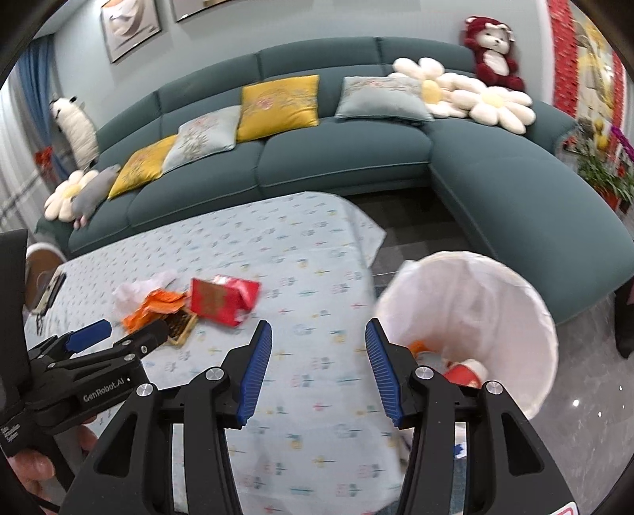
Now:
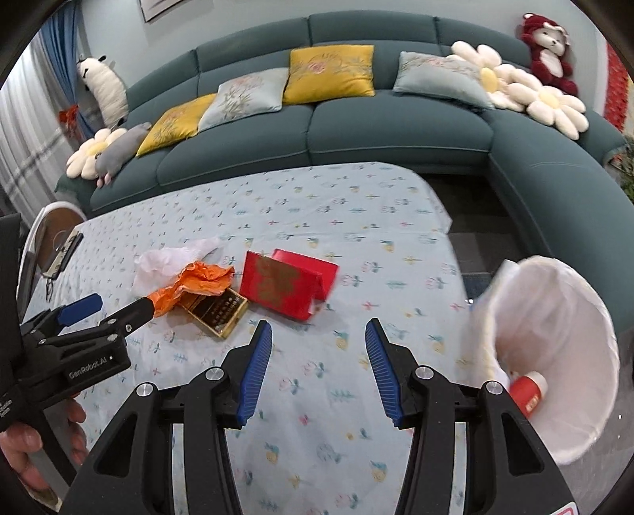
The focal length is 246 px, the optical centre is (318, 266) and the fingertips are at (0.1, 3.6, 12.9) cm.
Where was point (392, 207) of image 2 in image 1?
[311, 230]
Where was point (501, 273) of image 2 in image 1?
[398, 272]
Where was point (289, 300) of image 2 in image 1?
[225, 312]
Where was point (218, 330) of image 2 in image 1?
[176, 340]
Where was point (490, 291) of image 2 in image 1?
[386, 289]
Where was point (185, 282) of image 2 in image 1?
[149, 304]
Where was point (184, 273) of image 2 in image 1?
[148, 298]
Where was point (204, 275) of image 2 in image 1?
[164, 298]
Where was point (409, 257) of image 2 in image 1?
[319, 270]
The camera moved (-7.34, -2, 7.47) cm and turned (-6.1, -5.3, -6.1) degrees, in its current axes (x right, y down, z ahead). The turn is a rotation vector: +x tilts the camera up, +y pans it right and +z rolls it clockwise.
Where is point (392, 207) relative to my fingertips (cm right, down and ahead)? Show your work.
Same point in image 1: (311, 230)
Lens distortion: too large to triangulate
Depth by eye ≈ 34.4 cm
Right of the camera ≈ 10.9 cm
Down from the camera ≈ -8.6 cm
From the fingertips = (right, down, depth) - fingertips = (10.9, -8.6, 34.4) - (0.1, 3.6, 12.9) = (10.8, -12.2, 21.5) cm
Between the fingers? no
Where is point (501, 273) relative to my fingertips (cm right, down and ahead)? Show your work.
Same point in image 1: (398, 272)
Lens distortion: too large to triangulate
Depth by eye ≈ 22.0 cm
Right of the camera ≈ 20.5 cm
Down from the camera ≈ 0.8 cm
From the fingertips = (right, down, depth) - fingertips = (20.5, 0.8, 22.0) - (0.1, 3.6, 12.9) = (20.4, -2.8, 9.1) cm
Between the fingers? no
